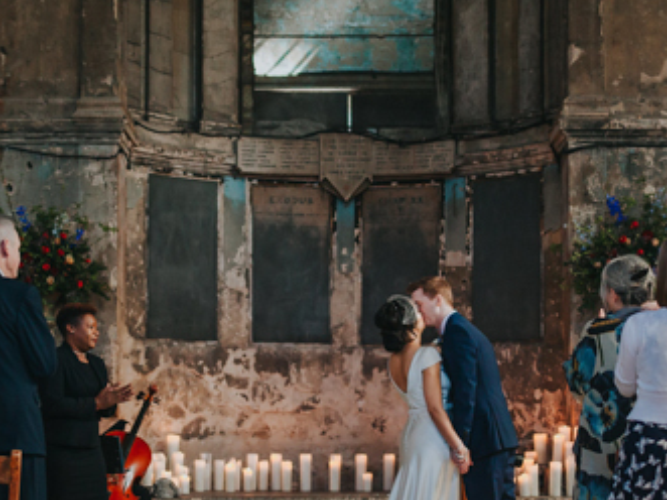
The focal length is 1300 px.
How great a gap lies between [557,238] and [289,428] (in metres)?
2.64

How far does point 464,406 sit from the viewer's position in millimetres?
6310

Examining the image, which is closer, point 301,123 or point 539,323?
point 539,323

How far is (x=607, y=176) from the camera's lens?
929 centimetres

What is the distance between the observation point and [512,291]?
33.4 ft

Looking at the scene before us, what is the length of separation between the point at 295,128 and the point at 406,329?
25.6 ft

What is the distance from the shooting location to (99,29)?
9.49 metres

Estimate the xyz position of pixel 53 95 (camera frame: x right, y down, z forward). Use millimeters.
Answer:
(-2015, -1107, 9441)

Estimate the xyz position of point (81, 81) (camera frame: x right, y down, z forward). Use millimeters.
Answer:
(-1810, -1208, 9435)

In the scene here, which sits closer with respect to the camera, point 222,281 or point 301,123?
point 222,281

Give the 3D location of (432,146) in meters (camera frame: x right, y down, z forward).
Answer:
(0.80, -0.84, 10.59)

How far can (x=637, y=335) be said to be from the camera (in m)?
4.30

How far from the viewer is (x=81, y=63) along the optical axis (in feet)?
31.0

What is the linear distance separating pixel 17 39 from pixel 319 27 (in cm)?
641

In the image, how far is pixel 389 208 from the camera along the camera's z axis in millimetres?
10766

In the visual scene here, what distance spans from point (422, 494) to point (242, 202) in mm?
4891

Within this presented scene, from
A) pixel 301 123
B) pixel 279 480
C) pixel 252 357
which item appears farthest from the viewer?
pixel 301 123

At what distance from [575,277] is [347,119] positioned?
625 cm

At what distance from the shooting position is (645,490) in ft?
13.5

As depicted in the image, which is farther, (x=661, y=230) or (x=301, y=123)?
(x=301, y=123)

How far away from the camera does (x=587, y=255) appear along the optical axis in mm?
9027

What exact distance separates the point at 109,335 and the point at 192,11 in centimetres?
309

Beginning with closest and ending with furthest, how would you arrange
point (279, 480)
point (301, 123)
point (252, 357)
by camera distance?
point (279, 480) < point (252, 357) < point (301, 123)
